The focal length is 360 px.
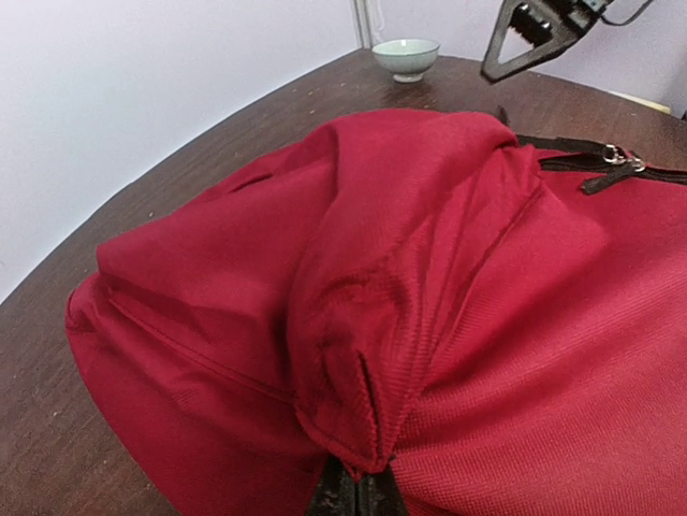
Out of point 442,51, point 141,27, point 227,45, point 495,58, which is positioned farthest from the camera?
point 442,51

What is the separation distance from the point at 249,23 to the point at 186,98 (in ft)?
0.62

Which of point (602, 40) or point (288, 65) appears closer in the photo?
point (602, 40)

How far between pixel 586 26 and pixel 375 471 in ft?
1.02

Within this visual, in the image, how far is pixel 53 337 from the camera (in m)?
0.30

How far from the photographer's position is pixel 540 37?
8.64 inches

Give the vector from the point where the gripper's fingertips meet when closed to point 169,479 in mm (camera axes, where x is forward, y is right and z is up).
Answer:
(35, -83, -41)

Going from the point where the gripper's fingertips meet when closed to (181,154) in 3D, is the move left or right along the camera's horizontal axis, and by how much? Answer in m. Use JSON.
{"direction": "left", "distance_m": 0.271}

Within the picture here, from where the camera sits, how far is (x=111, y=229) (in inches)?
16.07

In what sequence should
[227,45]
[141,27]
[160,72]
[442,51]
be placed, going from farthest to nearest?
[442,51] → [227,45] → [160,72] → [141,27]

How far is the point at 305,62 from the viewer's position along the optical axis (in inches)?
26.58

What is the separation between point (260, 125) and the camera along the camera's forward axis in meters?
0.52

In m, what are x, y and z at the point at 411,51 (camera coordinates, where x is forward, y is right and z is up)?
(0.545, 0.103, 0.379)

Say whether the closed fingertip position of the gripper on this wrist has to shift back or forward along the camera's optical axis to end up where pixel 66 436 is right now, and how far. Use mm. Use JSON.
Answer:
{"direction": "forward", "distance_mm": 126}

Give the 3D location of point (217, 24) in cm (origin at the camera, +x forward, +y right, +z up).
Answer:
(49.7, -23.4, 42.4)

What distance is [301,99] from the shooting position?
563 mm

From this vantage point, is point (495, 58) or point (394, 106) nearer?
point (495, 58)

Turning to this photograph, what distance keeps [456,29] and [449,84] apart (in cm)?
24.1

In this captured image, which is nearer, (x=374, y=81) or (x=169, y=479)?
(x=169, y=479)

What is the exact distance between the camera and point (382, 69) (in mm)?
609

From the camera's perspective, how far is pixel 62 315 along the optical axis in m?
0.32

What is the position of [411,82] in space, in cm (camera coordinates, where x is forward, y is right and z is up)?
(54.1, 9.8, 31.0)

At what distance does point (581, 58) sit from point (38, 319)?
0.93 metres

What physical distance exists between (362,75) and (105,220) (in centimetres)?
49.6

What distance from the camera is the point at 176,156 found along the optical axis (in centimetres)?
51.0

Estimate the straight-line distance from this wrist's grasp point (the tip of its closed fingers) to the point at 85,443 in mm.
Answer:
265

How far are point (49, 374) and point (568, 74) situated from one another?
2.905ft
